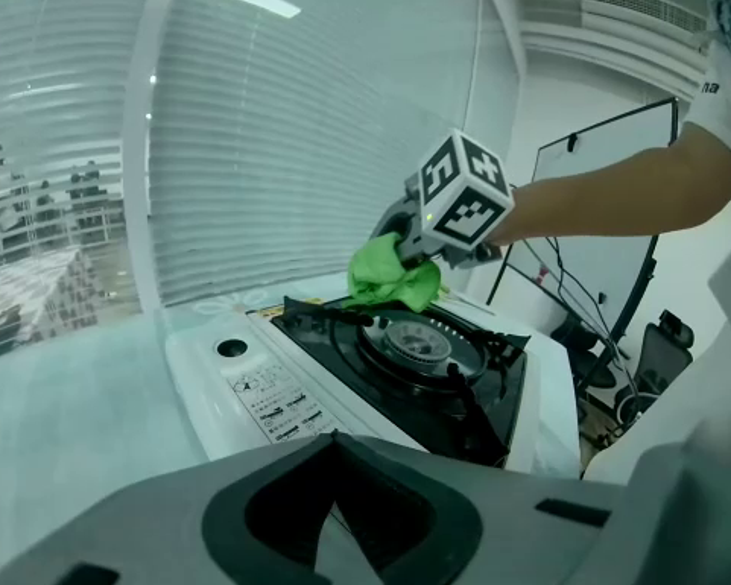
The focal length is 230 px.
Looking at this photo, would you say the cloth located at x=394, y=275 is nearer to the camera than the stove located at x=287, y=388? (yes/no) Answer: No.
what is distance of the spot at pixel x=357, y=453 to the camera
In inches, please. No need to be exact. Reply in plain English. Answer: 3 inches, roughly.
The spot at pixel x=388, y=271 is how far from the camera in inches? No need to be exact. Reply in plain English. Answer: That's 11 inches.
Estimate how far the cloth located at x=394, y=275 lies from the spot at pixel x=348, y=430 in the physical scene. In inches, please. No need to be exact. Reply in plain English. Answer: Looks like 8 inches.
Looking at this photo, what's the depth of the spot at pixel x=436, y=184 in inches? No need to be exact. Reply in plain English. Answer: Somewhere near 8 inches.
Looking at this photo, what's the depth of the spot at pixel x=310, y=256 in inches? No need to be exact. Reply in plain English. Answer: Maybe 22 inches.
